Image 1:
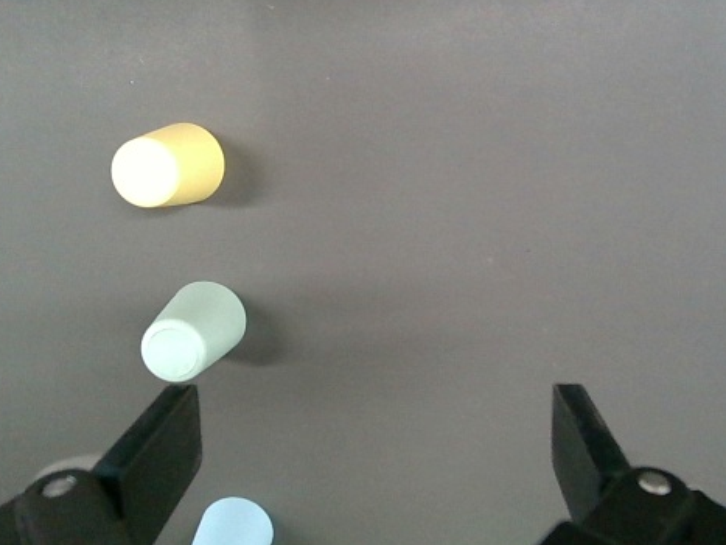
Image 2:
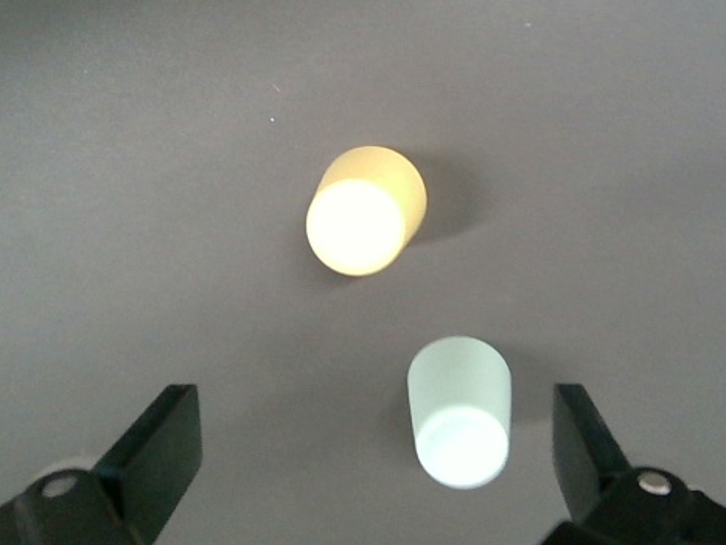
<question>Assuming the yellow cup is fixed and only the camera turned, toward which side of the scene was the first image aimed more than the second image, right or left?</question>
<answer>right</answer>
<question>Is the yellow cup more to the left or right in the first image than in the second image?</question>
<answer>left</answer>
